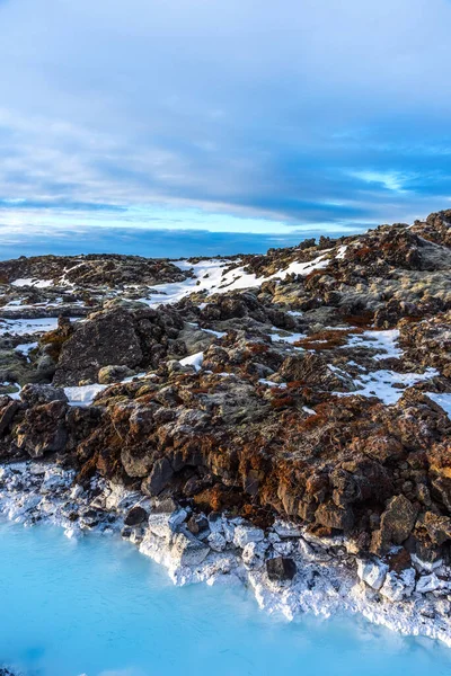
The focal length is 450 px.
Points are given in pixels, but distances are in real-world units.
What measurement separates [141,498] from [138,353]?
1362cm

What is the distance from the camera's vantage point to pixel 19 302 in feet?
203

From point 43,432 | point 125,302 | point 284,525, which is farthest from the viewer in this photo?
point 125,302

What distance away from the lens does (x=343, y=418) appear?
19.7 m

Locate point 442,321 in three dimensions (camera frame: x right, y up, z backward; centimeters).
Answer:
(1640, 124, -3378)

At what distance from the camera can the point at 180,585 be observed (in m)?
14.8

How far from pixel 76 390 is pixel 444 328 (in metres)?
25.1

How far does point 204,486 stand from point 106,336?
54.2 ft

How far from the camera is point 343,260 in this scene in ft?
192

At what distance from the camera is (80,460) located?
21375mm

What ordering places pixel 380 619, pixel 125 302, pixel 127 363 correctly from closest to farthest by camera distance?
1. pixel 380 619
2. pixel 127 363
3. pixel 125 302

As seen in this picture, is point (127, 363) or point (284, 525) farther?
point (127, 363)

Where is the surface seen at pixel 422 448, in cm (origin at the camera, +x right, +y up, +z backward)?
(764, -431, -1736)

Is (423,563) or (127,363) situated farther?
(127,363)

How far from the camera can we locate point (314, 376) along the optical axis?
24.0 meters

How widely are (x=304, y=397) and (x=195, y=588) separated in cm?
1017

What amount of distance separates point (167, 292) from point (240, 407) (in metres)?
52.0

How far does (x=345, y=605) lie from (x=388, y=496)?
4111 millimetres

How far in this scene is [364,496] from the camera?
52.4 feet

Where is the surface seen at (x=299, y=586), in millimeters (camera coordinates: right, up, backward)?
(2350, -7910, -14227)

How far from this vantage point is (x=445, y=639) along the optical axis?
40.9 feet

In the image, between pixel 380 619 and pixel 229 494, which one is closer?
pixel 380 619

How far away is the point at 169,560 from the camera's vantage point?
51.4 feet
